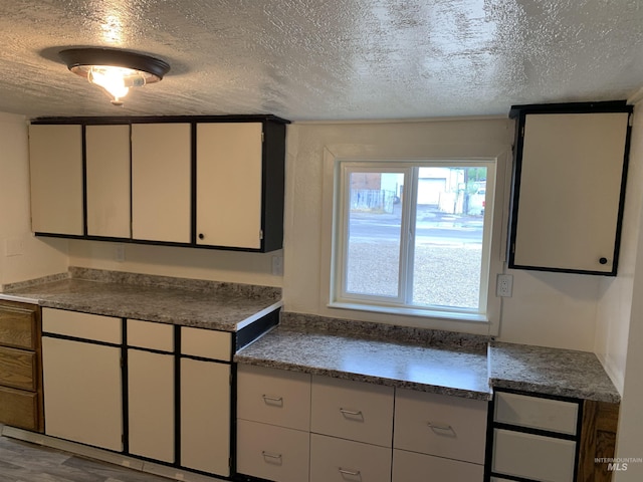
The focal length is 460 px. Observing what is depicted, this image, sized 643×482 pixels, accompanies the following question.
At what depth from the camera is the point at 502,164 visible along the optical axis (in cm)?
253

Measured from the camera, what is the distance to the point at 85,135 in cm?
304

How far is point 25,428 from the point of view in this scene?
2.99 m

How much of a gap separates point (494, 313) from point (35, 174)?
311 cm

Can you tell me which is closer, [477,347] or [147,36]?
[147,36]

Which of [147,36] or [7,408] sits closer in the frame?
[147,36]

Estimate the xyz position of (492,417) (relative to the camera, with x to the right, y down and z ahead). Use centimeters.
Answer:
(80, 82, 215)

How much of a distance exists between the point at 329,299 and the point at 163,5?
2095mm

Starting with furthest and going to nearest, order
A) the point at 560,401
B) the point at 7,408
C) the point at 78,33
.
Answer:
the point at 7,408, the point at 560,401, the point at 78,33

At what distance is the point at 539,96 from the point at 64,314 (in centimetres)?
282

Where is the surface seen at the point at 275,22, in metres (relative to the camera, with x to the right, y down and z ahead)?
(-0.12, -0.56, 1.19)

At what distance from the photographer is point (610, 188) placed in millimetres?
2109

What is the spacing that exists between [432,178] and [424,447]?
4.83ft

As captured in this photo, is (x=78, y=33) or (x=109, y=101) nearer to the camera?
(x=78, y=33)

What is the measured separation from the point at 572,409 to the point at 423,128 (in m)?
1.60

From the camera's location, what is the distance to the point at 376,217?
2.88m

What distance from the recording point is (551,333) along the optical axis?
2.53 meters

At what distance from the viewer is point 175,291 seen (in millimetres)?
3197

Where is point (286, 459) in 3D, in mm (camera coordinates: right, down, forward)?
(-186, 1171, 2482)

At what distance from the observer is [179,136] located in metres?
2.83

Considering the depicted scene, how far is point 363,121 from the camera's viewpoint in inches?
108

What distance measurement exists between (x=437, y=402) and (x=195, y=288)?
1.81 metres

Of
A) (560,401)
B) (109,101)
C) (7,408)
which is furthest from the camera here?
(7,408)
